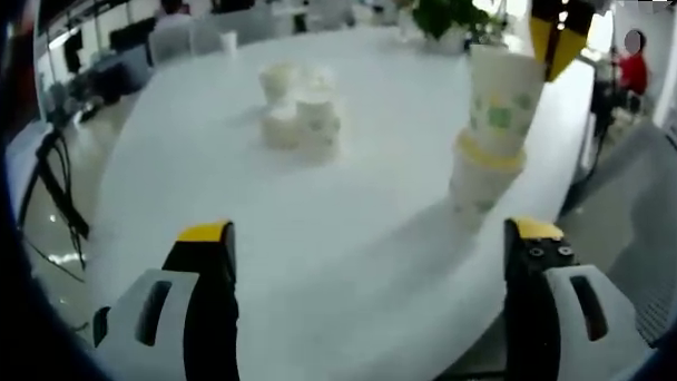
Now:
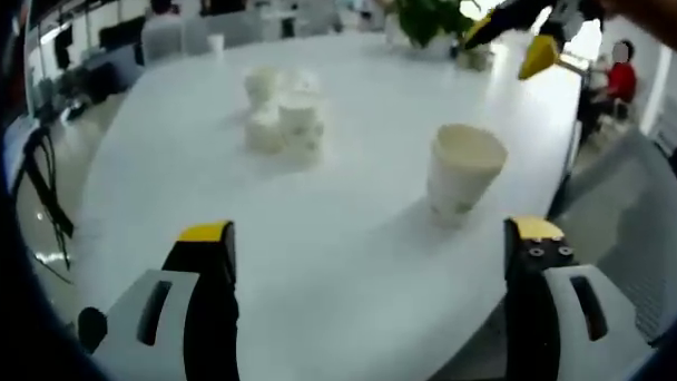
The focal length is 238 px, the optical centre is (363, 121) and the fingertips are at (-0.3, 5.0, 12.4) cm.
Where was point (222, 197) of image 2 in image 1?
[236, 195]
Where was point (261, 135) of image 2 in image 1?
[277, 131]
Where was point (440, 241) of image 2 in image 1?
[460, 242]
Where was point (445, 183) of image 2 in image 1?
[469, 181]
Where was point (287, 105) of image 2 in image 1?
[304, 100]
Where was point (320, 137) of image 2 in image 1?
[337, 133]
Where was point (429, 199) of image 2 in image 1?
[452, 199]
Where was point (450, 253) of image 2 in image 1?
[470, 253]
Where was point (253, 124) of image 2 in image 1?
[269, 120]
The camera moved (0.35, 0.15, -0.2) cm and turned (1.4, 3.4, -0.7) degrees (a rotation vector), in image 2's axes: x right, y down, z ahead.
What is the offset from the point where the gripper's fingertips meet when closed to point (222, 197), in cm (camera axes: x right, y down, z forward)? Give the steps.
Same point in image 1: (236, 195)
Lens distortion: too large to triangulate
Depth by eye: about 23.4 cm
Right of the camera: about -16.7 cm
Down from the camera: about 8.9 cm
From the fingertips = (right, down, depth) - fingertips = (-16.7, 8.9, 23.4) - (-0.3, 5.0, 12.4) = (-16.4, 3.9, 11.0) cm
If I closed now, would that point be between the fingertips? no
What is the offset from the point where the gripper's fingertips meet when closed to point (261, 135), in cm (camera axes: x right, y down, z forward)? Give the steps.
Same point in image 1: (277, 131)
Lens distortion: small
Without the rotation = (277, 131) rotated by (-1.4, -3.4, 0.7) degrees = (260, 136)
Disparity in x = 260 - 261 = -1 px, too small to triangulate
Depth by eye: about 30.3 cm
Right of the camera: about -14.0 cm
Down from the camera: about 1.8 cm
From the fingertips = (right, down, depth) - fingertips = (-14.0, 1.8, 30.3) - (-0.3, 5.0, 12.4) = (-13.7, -3.2, 17.9) cm
If I closed now, would that point be between the fingertips? no
